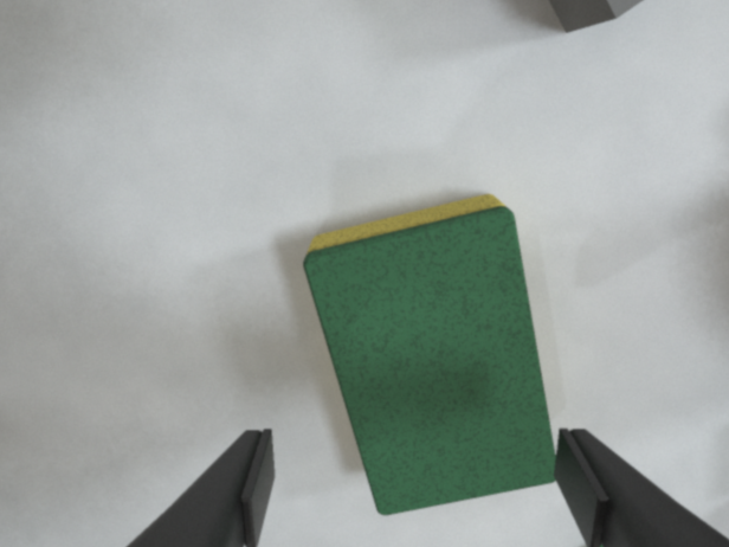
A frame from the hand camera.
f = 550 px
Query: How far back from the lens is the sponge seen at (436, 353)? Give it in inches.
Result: Roughly 6.6in.
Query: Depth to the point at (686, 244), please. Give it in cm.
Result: Estimated at 18.1cm.
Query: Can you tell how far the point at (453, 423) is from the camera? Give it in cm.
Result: Maybe 17.4cm.
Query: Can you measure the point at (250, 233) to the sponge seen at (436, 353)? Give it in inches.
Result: It's about 2.8in.
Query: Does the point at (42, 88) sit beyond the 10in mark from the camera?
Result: no
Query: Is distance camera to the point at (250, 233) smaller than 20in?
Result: yes
